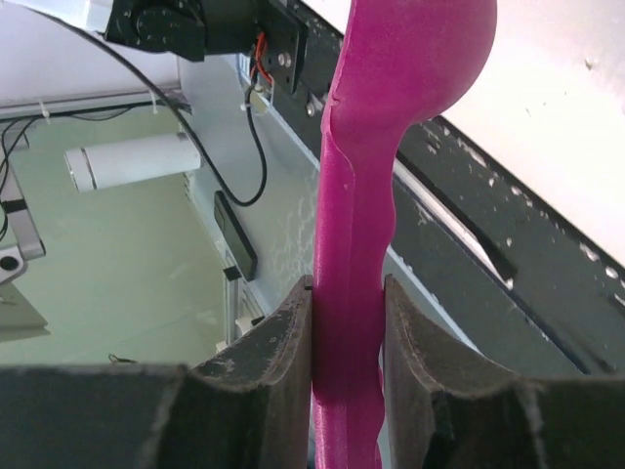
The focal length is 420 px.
How far is the spot at (595, 62) from where the picture was taken? -> 18.1 centimeters
How far is the spot at (341, 207) from where the picture was taken? -> 12.0 centimeters
How far is the spot at (327, 346) from where the picture was taken? -> 12.4 centimeters
How far is the spot at (524, 53) from where the picture was taken? -> 21.0 centimeters
How far is the spot at (286, 264) from where the picture was taken? -> 58.3 centimeters
